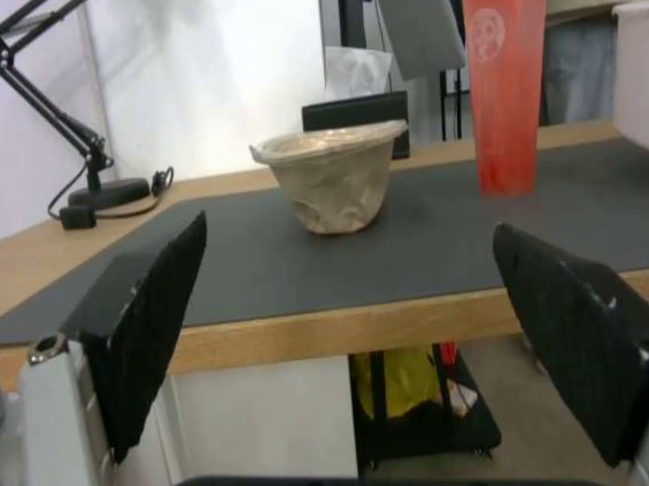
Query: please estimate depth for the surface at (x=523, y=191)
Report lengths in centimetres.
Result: 39.1 cm.
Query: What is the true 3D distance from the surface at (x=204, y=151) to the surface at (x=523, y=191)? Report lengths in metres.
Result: 0.708 m.
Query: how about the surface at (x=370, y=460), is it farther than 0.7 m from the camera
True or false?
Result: True.
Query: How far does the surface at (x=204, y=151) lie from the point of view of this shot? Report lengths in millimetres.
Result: 881 mm.
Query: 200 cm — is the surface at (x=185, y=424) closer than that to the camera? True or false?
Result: True.
